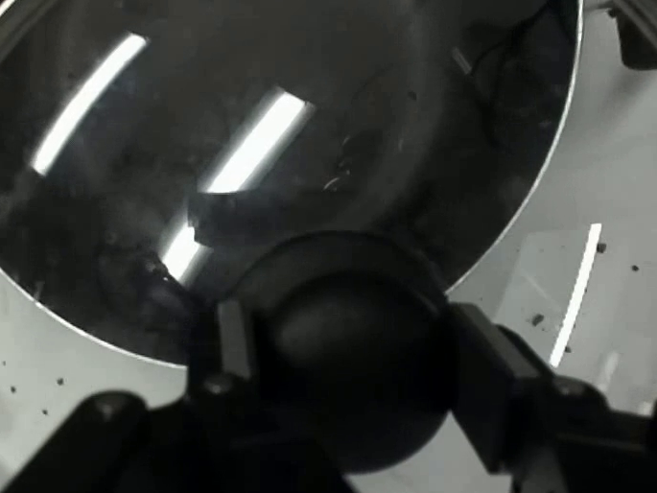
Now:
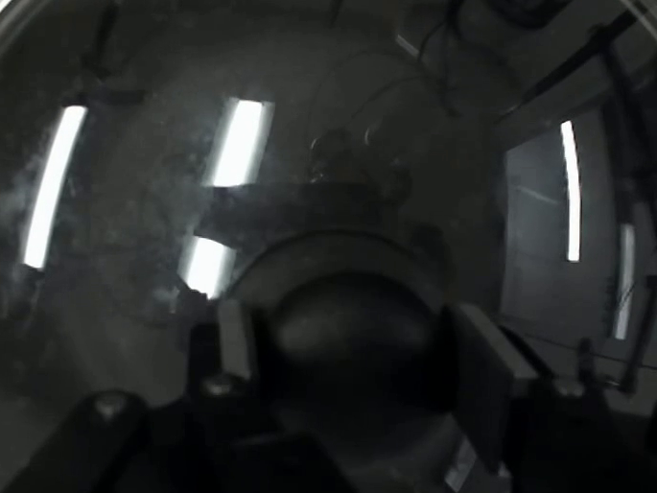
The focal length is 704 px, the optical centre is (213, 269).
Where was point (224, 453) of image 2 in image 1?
on the gripper
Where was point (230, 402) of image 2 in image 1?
on the gripper
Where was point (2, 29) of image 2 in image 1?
out of view
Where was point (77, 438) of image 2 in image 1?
on the gripper
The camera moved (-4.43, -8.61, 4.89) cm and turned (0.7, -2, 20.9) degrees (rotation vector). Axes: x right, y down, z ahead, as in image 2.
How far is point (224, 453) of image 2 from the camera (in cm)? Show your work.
In image 1: it moves with the camera, so can't triangulate
Depth: about 10.6 cm
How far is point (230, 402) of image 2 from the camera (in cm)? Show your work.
In image 1: it moves with the camera, so can't triangulate
Depth: about 12.2 cm
